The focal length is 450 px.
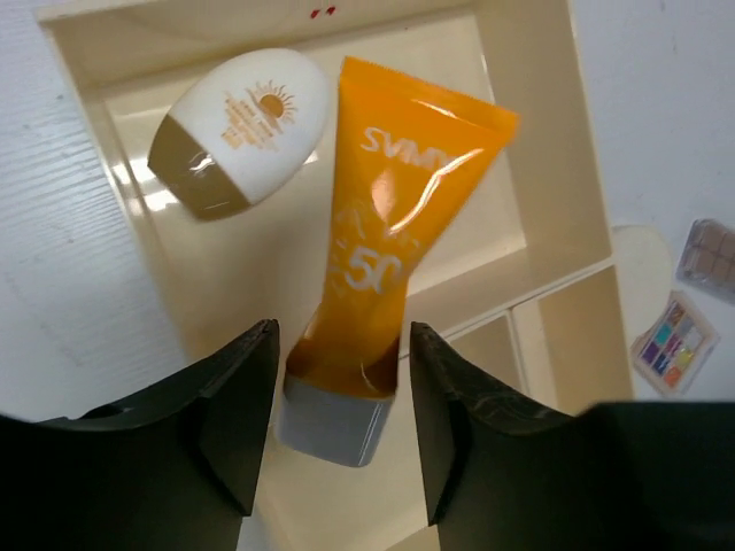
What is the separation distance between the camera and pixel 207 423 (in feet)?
0.276

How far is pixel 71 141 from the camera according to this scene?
213 millimetres

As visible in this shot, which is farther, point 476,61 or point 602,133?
point 602,133

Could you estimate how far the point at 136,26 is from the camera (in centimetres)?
16.6

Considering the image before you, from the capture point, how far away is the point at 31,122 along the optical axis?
0.207 m

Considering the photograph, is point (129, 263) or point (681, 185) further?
point (681, 185)

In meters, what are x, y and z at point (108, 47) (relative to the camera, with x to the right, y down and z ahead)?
(-0.098, -0.091, 0.174)

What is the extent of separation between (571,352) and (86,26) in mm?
315

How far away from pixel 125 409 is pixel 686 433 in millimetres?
78

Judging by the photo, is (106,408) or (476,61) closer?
(106,408)

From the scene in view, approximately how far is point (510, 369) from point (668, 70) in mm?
275

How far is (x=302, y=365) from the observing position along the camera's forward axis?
0.133m

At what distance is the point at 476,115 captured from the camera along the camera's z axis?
0.330 ft

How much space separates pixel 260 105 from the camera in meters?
0.215

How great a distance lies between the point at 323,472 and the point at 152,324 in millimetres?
137

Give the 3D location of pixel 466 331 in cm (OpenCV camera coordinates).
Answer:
(5.3, 2.5, 22.1)

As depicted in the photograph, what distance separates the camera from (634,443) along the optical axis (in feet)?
0.109

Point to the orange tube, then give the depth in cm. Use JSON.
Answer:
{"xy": [385, 231], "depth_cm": 10.9}
